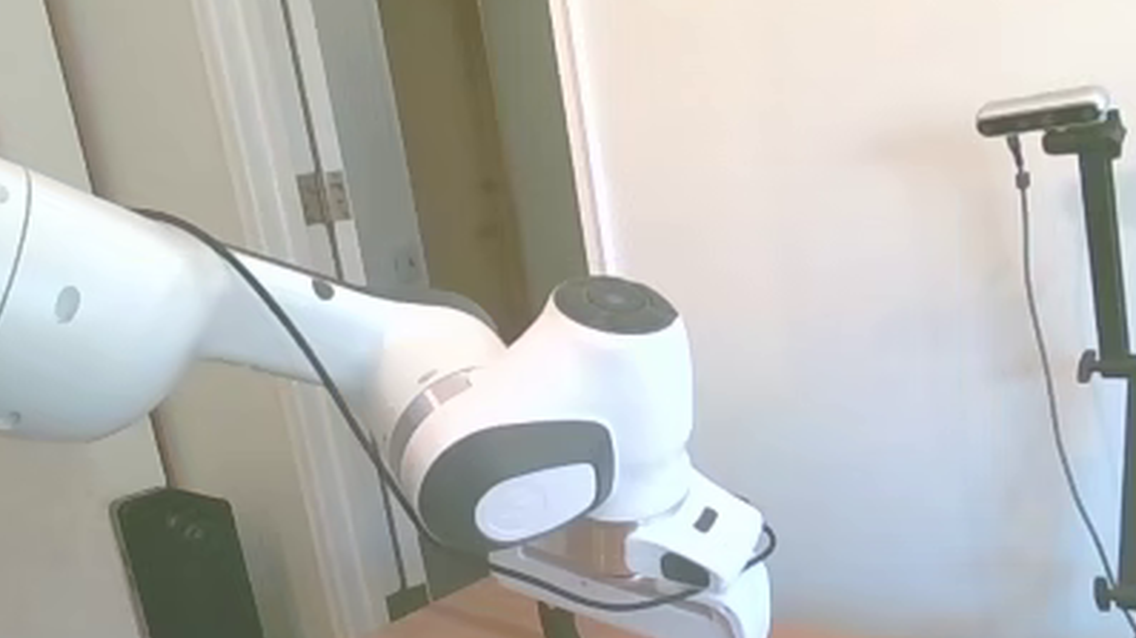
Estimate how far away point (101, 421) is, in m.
0.474
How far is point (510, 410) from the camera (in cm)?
59.5
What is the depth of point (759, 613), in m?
0.721
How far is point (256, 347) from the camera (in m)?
0.610
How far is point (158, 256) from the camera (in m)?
0.476
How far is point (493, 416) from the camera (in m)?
0.591
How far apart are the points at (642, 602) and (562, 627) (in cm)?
9.2
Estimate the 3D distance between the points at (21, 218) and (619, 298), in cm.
28.8
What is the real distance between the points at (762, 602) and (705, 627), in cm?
4.1
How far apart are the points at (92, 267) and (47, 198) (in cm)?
3.2
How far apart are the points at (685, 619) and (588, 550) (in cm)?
8.6
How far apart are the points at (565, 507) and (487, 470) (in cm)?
5.5
